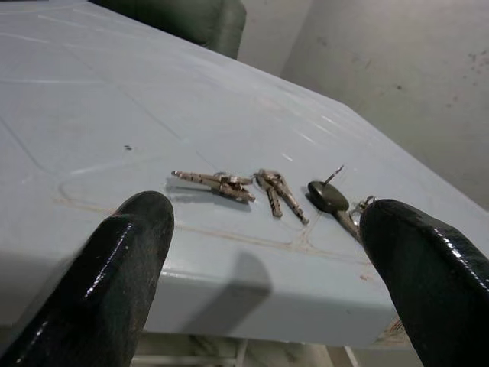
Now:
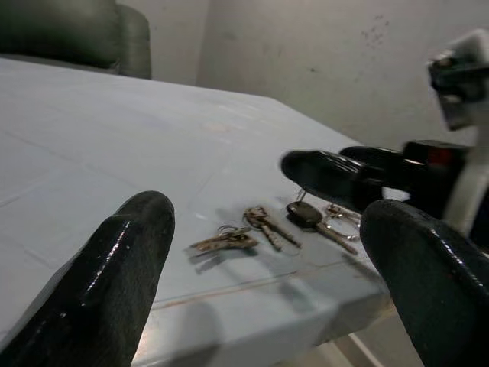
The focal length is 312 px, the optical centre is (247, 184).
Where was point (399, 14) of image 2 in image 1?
out of view
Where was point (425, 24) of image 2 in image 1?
out of view
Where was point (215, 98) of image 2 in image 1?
[284, 87]
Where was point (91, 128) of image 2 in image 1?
[144, 68]
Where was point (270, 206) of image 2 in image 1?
[291, 179]
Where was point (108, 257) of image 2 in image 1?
on the gripper
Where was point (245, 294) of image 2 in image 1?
[212, 240]
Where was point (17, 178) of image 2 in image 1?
[45, 75]
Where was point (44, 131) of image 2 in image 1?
[99, 56]
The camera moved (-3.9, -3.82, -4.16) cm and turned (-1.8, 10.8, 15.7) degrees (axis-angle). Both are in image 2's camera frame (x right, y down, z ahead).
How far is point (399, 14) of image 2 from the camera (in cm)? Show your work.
In image 1: out of view, so can't triangulate
Depth ≈ 90.1 cm
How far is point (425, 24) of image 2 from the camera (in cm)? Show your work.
In image 1: out of view, so can't triangulate
Depth ≈ 85.2 cm
